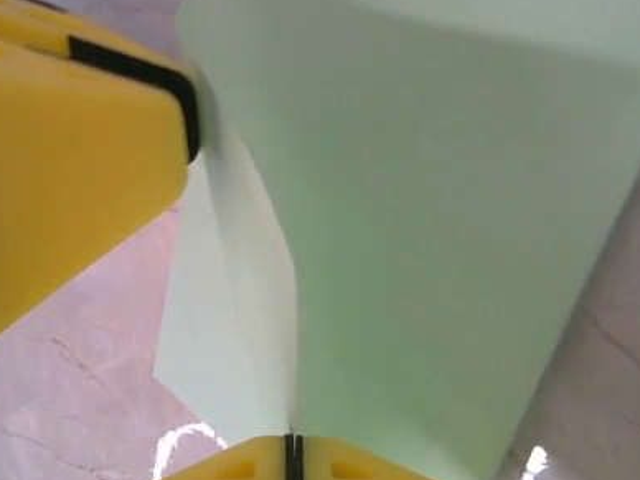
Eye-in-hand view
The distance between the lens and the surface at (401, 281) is 115 millimeters.
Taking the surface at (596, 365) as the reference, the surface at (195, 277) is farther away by 60 millimeters.
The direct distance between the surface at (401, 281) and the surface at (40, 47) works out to 72 millimeters.
